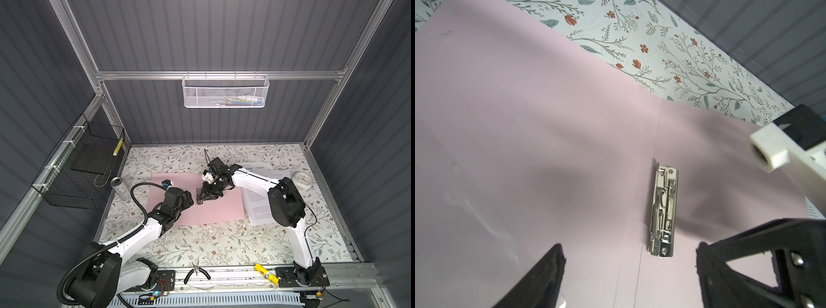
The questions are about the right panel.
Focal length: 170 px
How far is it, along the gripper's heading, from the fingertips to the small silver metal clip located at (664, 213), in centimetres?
About 9.1 centimetres, forward only.

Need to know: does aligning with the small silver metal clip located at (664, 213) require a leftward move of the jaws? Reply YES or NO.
NO

